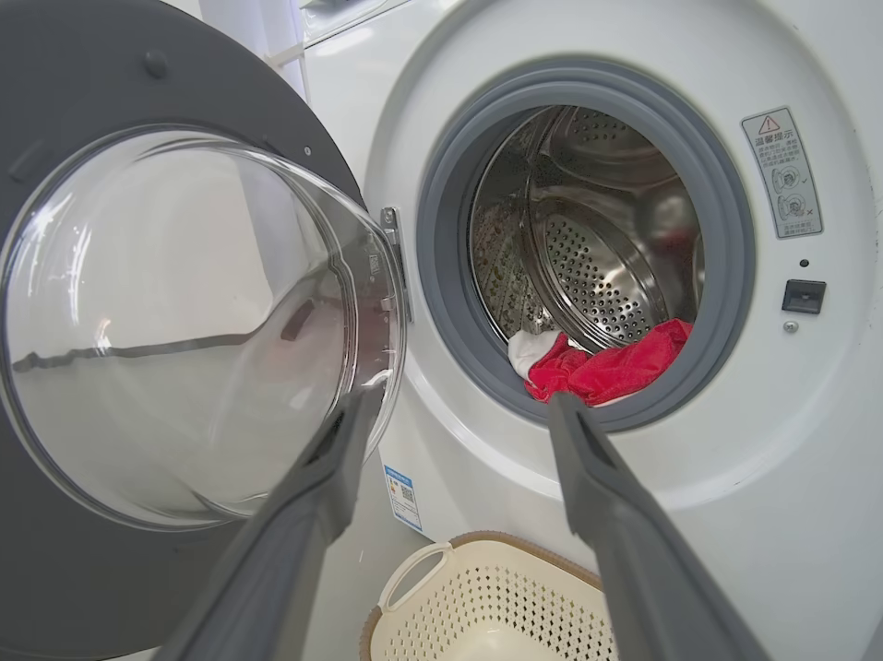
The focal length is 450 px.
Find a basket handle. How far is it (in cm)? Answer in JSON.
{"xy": [442, 547], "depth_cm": 56.2}
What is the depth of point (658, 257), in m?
0.702
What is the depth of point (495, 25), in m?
0.372
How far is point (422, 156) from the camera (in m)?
0.479
